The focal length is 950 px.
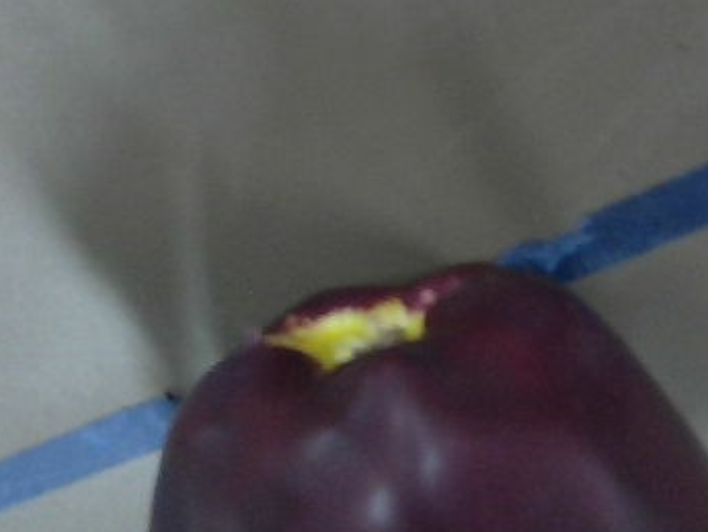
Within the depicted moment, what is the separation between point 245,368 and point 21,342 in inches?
1.55

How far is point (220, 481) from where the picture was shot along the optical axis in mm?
133

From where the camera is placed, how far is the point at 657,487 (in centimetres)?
12.7

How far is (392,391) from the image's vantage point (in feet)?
0.413

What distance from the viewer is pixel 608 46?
0.123 meters

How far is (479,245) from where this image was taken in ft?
0.457

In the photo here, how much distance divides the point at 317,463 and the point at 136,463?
0.174 feet

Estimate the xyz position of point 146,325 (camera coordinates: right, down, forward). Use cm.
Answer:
(-3.2, 0.9, 15.0)

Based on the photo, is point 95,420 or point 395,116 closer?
point 395,116

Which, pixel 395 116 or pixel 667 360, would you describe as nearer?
pixel 395 116

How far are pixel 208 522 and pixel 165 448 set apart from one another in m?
0.021

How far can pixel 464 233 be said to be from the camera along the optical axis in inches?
5.45

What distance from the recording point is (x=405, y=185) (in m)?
0.135

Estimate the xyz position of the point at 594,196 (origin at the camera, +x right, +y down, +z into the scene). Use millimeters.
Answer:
(34, -10, 134)

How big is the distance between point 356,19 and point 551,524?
68 millimetres

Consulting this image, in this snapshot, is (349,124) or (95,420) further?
(95,420)

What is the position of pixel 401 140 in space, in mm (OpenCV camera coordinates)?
(7, -17, 131)

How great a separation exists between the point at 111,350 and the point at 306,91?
0.055 meters

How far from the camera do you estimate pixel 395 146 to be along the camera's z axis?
0.431 feet

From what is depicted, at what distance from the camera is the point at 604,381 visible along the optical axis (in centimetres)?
13.4

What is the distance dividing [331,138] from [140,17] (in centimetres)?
3.0
